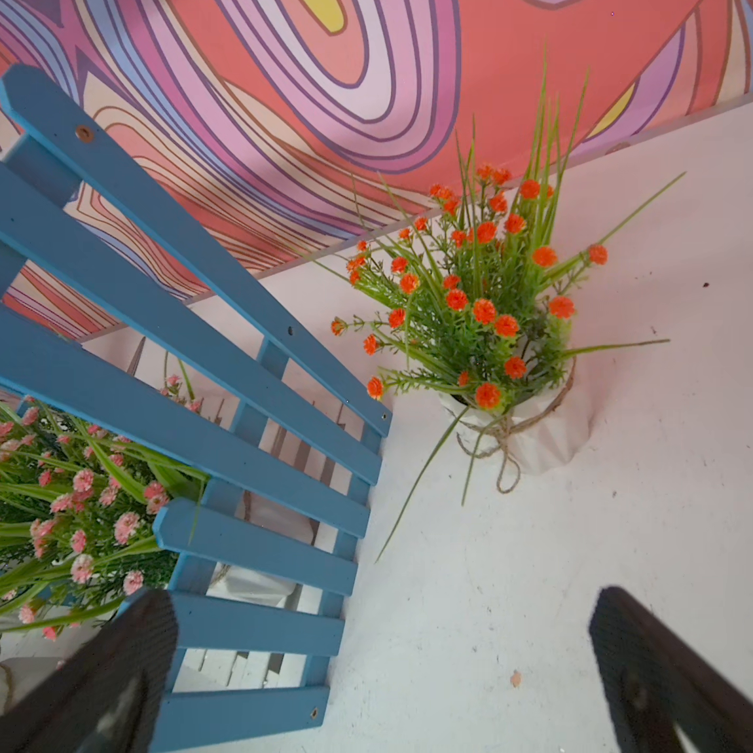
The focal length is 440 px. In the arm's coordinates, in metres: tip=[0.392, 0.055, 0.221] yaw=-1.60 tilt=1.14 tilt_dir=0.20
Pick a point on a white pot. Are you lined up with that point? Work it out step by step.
White pot: pixel (546, 445)
Where the gripper would land if it went straight down: (550, 669)
Error right in the image ≈ 0.025 m
Error up in the image ≈ 0.104 m
Image right, in the arm's axes = (cos(yaw), sin(yaw)) = (cos(-1.60), sin(-1.60)) = (-0.029, -1.000)
Image up, in the arm's axes = (-sin(yaw), cos(yaw)) = (1.000, -0.029)
Move = error right * image right + error up * image up = 0.025 * (-0.029, -1.000) + 0.104 * (1.000, -0.029) = (0.103, -0.028) m
Target = tip + move = (0.392, 0.055) + (0.103, -0.028) = (0.495, 0.027) m
Distance to move = sqrt(0.103^2 + (-0.028)^2) = 0.107 m
Lined up (within 0.02 m)? 0.107 >= 0.02, so no
